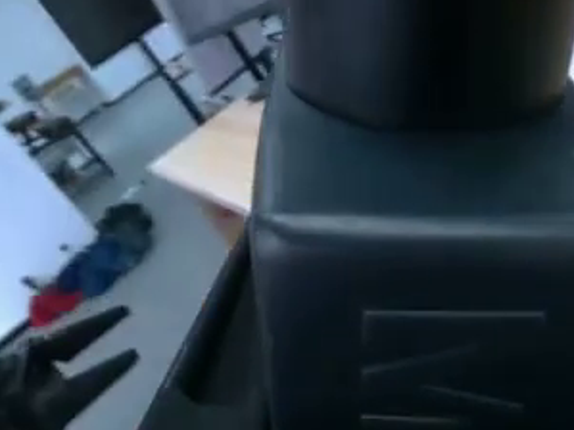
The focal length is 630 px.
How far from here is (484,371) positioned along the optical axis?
0.06m

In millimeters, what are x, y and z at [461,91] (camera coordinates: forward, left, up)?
(64, -18, 13)

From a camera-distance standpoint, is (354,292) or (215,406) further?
(215,406)

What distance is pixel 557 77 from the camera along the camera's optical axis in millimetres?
66

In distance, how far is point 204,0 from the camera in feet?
3.61

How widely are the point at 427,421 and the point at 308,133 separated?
34 mm

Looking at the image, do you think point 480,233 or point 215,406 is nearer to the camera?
point 480,233

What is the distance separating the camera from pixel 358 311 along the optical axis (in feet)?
0.20

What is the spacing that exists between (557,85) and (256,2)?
0.98 meters

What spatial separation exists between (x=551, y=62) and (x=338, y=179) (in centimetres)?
2.6

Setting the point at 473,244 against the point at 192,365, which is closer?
the point at 473,244

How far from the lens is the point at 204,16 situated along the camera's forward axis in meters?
1.12

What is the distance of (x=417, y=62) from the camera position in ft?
0.20

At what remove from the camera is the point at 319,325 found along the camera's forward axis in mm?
61

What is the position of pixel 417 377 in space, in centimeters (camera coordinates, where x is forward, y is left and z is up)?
(6.4, -1.4, -1.7)

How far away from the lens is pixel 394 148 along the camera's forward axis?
0.07 metres

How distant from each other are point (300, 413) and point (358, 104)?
34 mm

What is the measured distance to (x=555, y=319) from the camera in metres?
0.06

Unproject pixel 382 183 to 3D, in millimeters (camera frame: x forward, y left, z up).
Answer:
(61, -9, 3)
